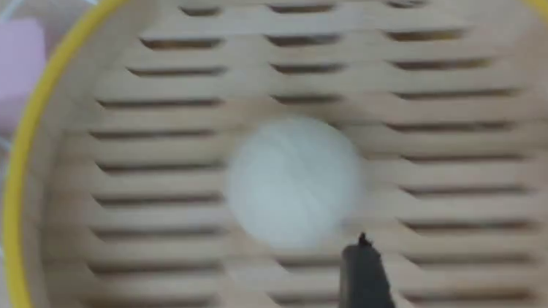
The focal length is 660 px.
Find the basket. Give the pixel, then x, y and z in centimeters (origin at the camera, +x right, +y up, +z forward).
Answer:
[32,152], at (-8.5, 0.1, 23.0)

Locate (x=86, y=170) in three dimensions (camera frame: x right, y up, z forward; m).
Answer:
(-0.075, -0.007, 0.260)

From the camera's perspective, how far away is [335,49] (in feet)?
0.915

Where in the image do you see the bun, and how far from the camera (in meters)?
[294,182], 0.228 meters

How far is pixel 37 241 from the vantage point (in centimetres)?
24.2

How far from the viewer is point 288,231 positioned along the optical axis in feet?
0.764

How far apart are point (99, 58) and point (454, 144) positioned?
14.6 cm

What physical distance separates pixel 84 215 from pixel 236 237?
2.37 inches

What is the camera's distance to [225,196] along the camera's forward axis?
10.41 inches

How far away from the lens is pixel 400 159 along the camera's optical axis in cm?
26.9

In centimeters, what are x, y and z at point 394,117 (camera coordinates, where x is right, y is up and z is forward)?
(4.9, 1.5, 27.3)

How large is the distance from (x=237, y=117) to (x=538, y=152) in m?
0.119

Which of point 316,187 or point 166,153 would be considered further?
point 166,153

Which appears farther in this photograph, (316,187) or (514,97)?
(514,97)

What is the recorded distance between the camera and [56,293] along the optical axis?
24.6 centimetres

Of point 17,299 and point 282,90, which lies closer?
point 17,299

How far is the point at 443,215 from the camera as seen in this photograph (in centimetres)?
26.4

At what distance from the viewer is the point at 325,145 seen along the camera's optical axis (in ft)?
0.769

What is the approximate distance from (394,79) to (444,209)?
5.6cm
